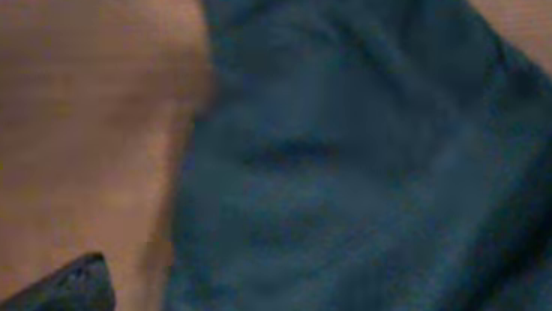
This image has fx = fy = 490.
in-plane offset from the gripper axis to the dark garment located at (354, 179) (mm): 6 right / 47 down
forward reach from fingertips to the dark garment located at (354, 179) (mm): 101
